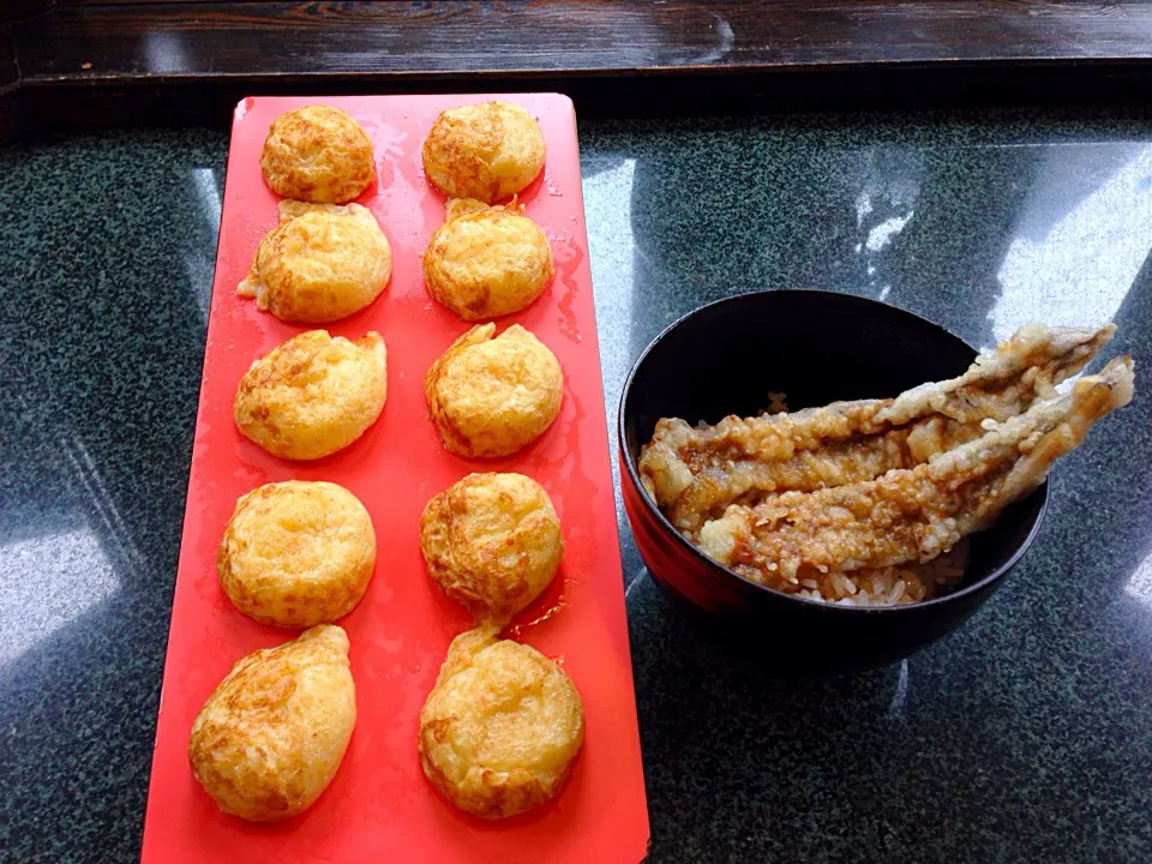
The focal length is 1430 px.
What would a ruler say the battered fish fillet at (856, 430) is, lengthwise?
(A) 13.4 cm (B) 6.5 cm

(A) 13.4 cm

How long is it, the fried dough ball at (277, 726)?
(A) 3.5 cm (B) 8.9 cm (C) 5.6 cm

(C) 5.6 cm

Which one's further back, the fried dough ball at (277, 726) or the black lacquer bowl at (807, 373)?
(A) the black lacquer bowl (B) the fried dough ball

(A) the black lacquer bowl

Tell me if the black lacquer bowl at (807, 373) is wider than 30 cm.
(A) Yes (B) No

(B) No

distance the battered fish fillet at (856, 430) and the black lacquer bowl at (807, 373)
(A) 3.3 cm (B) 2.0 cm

(A) 3.3 cm

